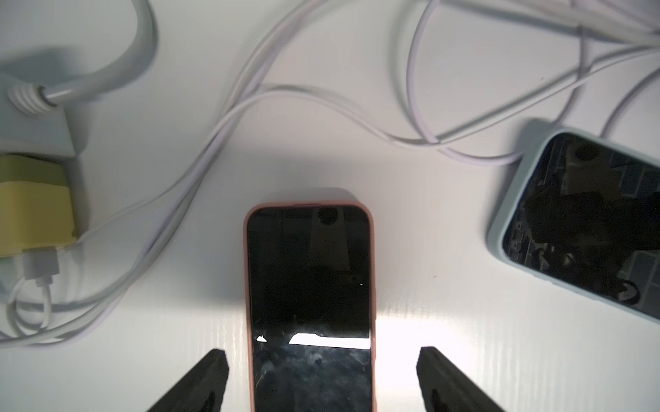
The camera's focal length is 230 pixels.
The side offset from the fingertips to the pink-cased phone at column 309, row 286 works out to 0.8 centimeters left.
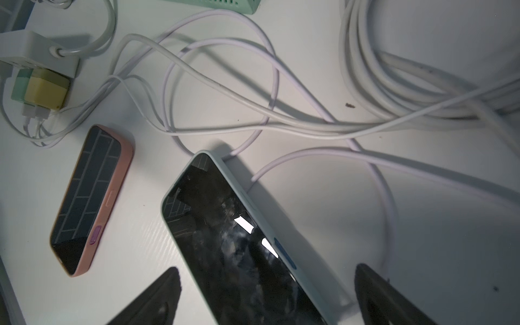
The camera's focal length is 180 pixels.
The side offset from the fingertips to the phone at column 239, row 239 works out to 1.7 centimeters left.
